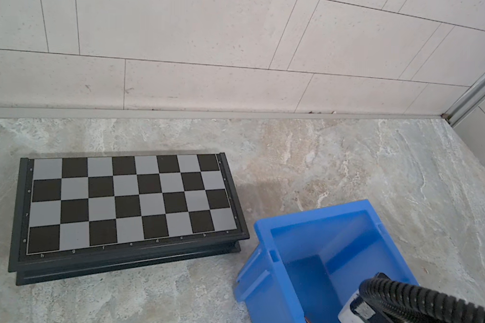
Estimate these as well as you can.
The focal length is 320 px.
With fingers that open to 3 in, is the black-and-grey checkerboard at (100, 201) too wide for the gripper to close around it? Write 1 for yes and 0 for no.

1

which way would the black-and-grey checkerboard at (100, 201) have to go, left or right, to be in the middle of the frame horizontally?

Right.

